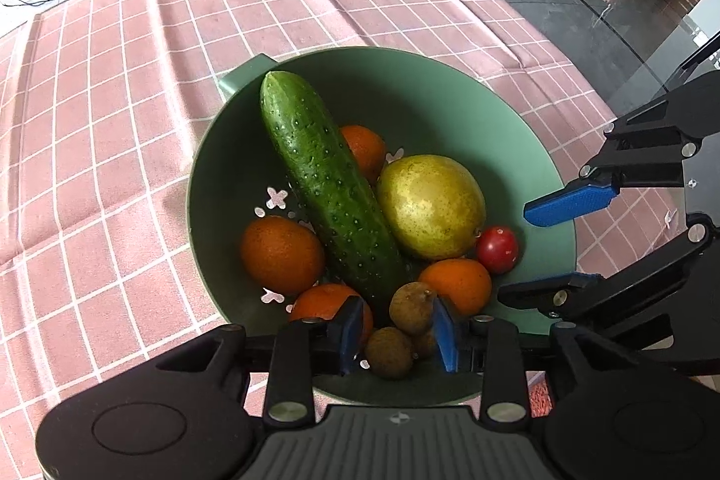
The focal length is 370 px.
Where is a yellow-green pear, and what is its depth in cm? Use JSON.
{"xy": [430, 207], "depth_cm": 19.9}
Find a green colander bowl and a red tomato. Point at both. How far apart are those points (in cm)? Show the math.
Green colander bowl: pixel (447, 82), depth ≈ 22.7 cm
Red tomato: pixel (498, 248), depth ≈ 21.3 cm
Gap across the image ≈ 10.9 cm
Depth gap = 22.7 − 21.3 = 1.4 cm
Distance = √(gap across the image² + depth gap²) = √(10.9² + 1.4²) = 11.0 cm
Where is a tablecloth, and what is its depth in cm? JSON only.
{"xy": [123, 107], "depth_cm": 23.3}
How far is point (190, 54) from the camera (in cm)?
27.3
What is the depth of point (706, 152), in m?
0.11
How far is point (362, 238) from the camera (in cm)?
19.1
